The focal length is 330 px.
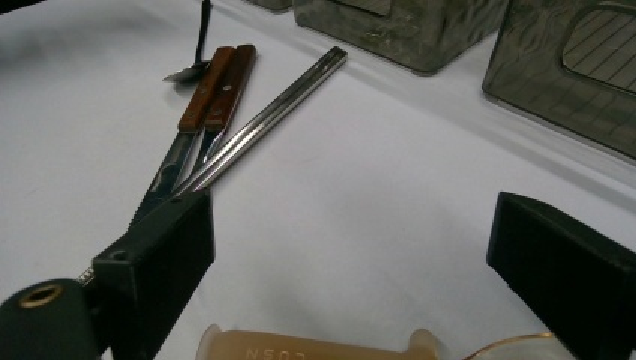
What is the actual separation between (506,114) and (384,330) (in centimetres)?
14.4

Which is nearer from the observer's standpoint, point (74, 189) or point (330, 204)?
point (330, 204)

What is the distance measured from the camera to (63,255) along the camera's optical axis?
162 millimetres

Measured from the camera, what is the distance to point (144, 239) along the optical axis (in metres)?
0.063

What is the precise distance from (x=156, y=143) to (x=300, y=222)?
119 millimetres

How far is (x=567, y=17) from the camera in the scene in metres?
0.147

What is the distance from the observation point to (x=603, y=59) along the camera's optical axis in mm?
144

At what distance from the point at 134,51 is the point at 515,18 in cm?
31.1

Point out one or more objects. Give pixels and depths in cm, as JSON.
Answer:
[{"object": "tan-handled utensil", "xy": [315, 345], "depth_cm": 10.8}, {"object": "fork", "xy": [270, 119], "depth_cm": 20.7}]

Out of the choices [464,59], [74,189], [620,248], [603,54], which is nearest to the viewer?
[620,248]

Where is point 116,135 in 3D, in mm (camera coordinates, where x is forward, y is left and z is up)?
(223, 138, 30)

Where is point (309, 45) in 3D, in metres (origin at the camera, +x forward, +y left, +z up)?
(0.270, 0.007, 0.111)

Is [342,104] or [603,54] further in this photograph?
[342,104]

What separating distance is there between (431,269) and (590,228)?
2.80 inches

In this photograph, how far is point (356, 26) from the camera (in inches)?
9.57

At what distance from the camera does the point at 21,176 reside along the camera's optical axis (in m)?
0.207

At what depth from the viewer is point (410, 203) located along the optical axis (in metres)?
0.157

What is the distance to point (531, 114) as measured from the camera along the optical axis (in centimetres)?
18.6
